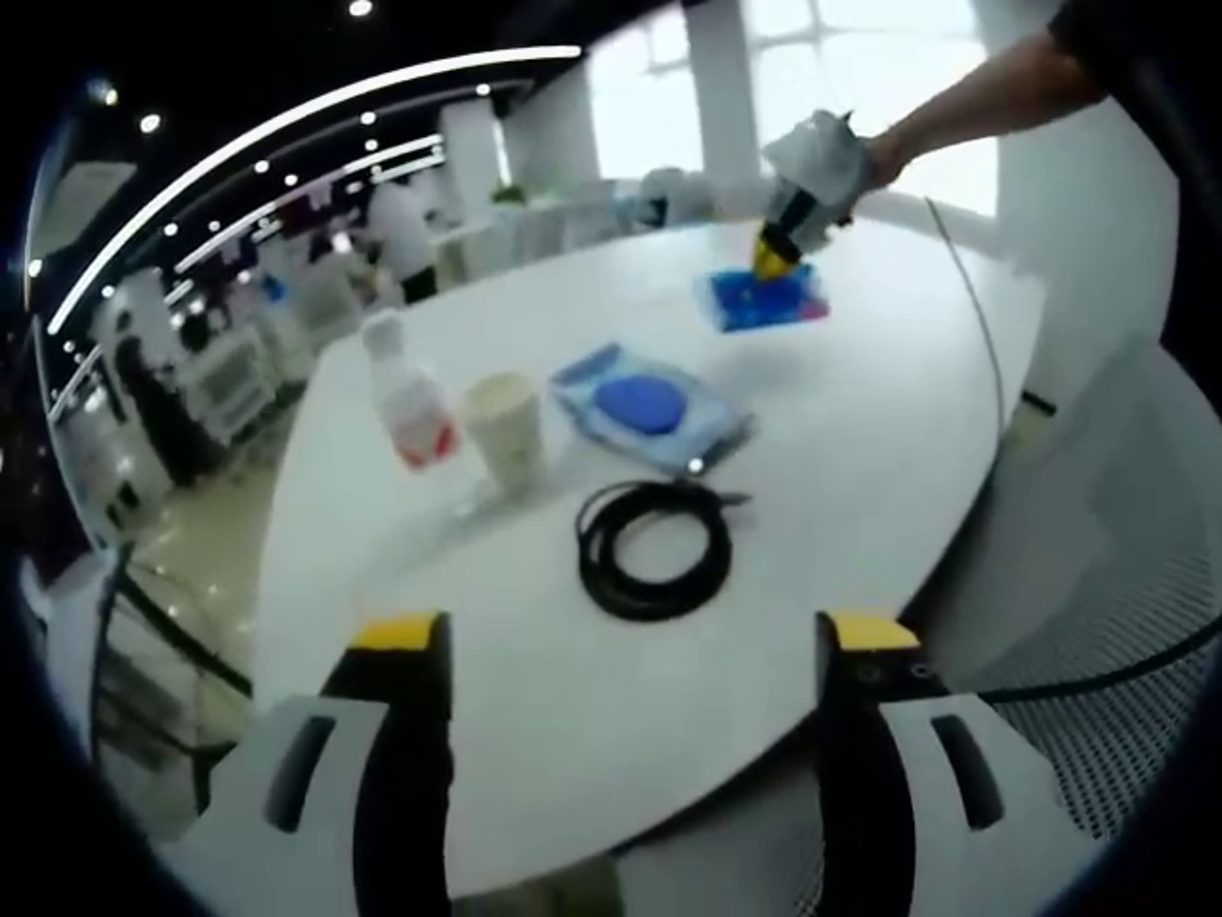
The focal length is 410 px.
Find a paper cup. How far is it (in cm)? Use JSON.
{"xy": [503, 402], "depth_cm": 30.1}
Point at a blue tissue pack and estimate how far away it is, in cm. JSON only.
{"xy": [745, 304], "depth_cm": 39.2}
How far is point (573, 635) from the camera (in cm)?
23.2
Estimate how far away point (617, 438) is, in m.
0.37
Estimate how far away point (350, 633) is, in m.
0.23
